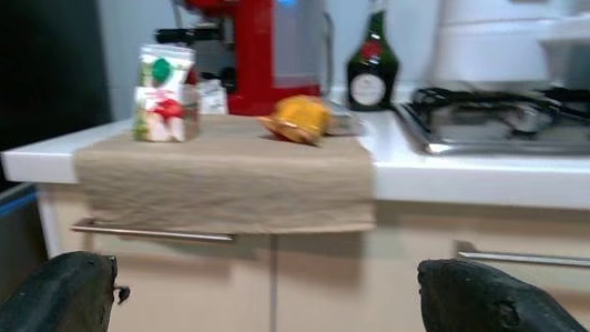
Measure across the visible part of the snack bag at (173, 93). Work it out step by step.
Physical span ≈ 7.9 cm
Edges: (135, 93), (197, 93)
Span in the image = 197 - 135 = 62 px
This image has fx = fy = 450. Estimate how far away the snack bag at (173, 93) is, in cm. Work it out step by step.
Distance from the camera = focal length · physical span / span in the image = 450 · 7.9 / 62 = 57.3 cm
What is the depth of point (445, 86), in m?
0.728
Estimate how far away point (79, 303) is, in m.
0.077
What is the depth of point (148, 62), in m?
0.565
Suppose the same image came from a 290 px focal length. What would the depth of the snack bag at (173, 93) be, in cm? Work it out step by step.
Distance from the camera = focal length · physical span / span in the image = 290 · 7.9 / 62 = 37.0 cm
